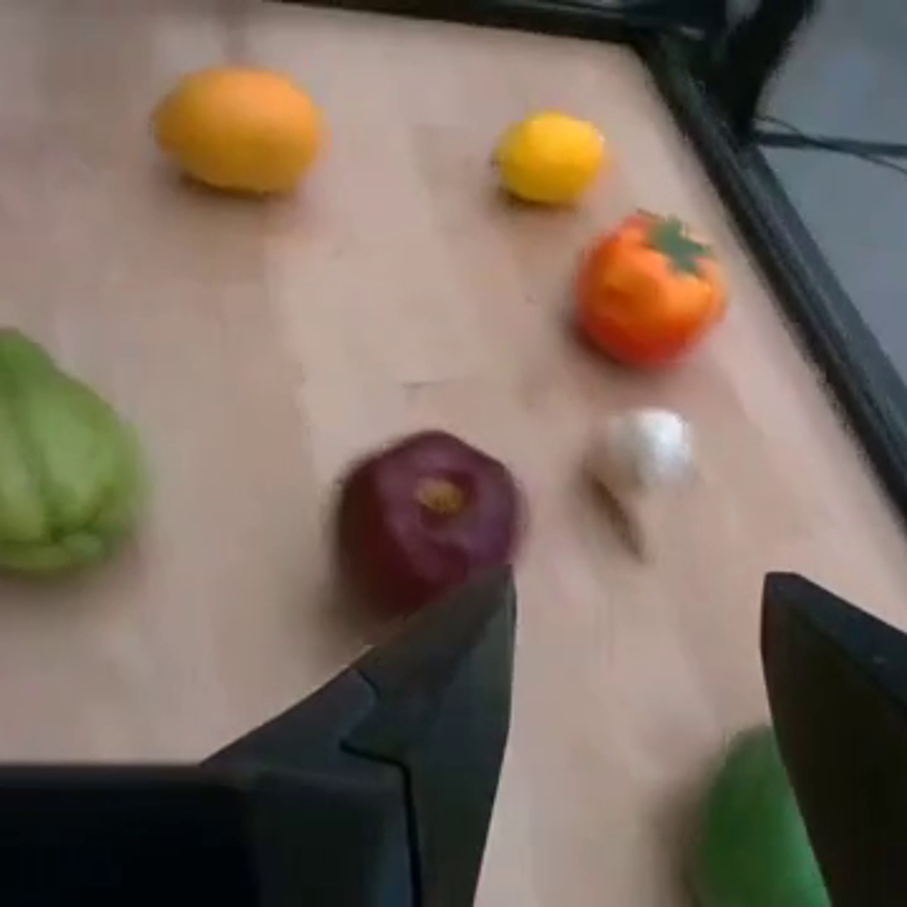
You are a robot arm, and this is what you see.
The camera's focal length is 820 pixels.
If the camera moved only as far as the dark red apple is away, would it still fall short of the lemon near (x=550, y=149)?
Yes.
For 'the gripper does not have the dark red apple on its ___ side' to be inaccurate in the camera view, which word goes in the blank, right or left?
Left.
If you moved straight from the lens to each object at the same pace, which trip, to the lemon or the dark red apple, would be quicker?
The dark red apple.
If a horizontal line sweeps up the photo from its bottom edge, which would it touch first, the dark red apple or the lemon?
The dark red apple.
